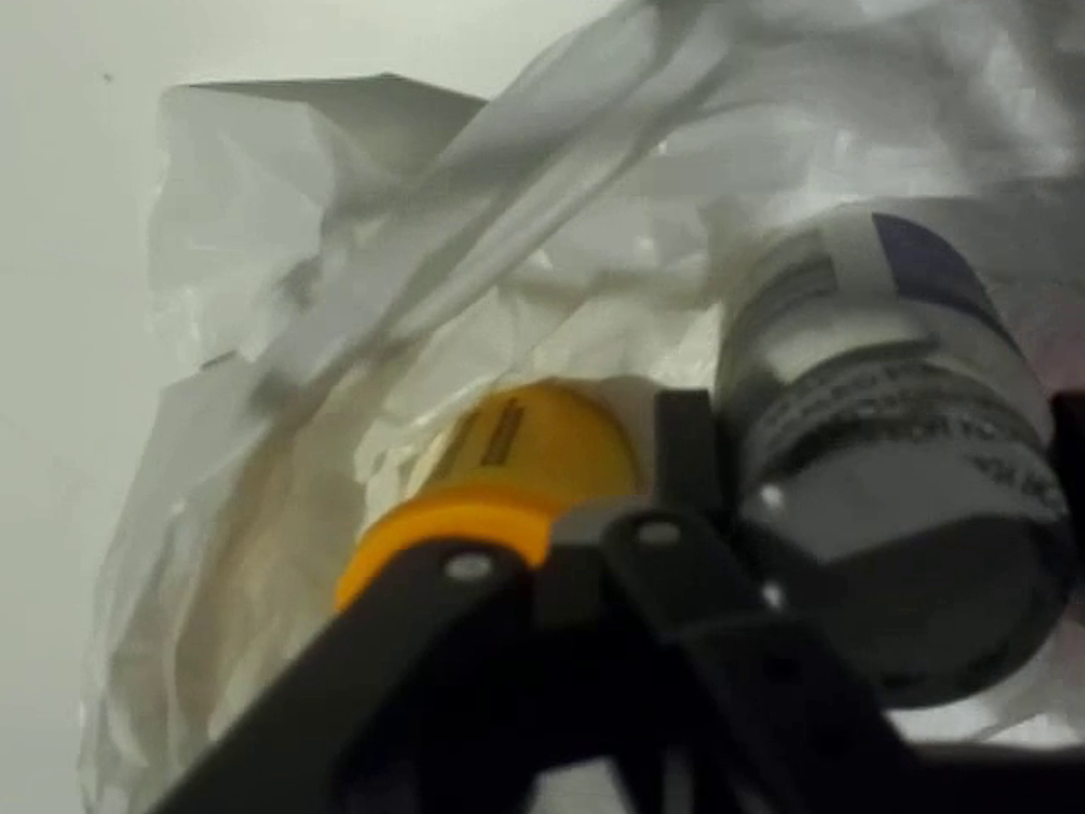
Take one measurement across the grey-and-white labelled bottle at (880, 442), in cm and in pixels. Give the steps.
Physical size ≈ 6.7 cm
Edges: (770, 254), (1014, 669)
Size in pixels = √((1014 - 770)² + (669 - 254)²) = 481 px
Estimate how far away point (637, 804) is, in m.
0.12
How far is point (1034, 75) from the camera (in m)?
0.21
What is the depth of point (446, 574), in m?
0.12
